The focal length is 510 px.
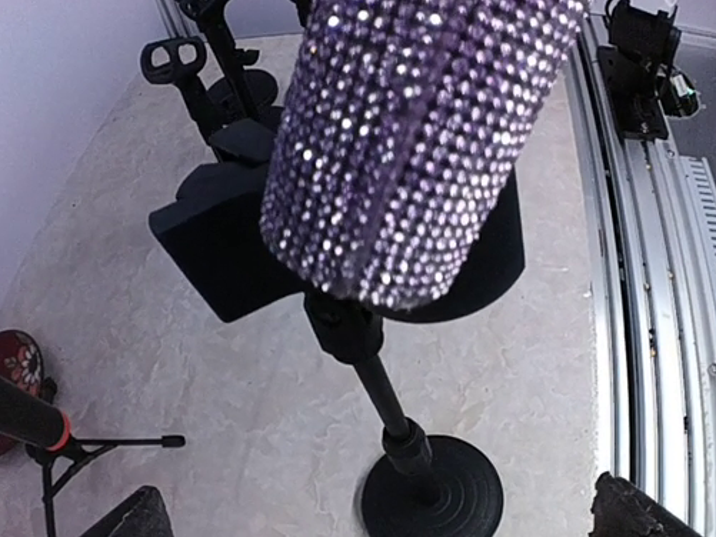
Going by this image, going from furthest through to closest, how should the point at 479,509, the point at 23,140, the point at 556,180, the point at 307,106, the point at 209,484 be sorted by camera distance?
1. the point at 23,140
2. the point at 556,180
3. the point at 209,484
4. the point at 479,509
5. the point at 307,106

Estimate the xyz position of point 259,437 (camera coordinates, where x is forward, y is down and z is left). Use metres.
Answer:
(0.423, 0.149, 0.087)

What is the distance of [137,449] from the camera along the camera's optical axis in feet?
1.412

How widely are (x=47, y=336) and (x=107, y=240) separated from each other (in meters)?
0.142

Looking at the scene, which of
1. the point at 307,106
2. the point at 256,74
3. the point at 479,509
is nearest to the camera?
the point at 307,106

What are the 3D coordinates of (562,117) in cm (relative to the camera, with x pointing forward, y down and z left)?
(58.0, -19.0, -25.6)

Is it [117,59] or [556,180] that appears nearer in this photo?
[556,180]

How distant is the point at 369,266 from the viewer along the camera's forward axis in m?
0.076

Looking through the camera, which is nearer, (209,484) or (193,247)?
(193,247)

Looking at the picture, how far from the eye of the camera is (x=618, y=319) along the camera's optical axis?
16.92 inches

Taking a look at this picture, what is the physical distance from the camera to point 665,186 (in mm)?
497

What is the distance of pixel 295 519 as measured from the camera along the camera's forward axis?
0.379m

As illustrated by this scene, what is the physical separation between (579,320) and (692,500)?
197mm

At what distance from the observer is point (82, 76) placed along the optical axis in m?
0.661

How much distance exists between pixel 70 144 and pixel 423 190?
763 mm

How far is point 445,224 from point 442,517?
0.344 meters

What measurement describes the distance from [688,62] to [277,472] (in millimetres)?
783

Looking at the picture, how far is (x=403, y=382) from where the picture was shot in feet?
1.416

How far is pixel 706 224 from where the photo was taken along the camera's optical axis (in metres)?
0.461

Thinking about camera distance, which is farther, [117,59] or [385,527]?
[117,59]

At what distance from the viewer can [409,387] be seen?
1.403ft

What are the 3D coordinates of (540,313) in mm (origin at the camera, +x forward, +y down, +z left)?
(446, 42, -169)

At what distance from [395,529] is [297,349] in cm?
18.7
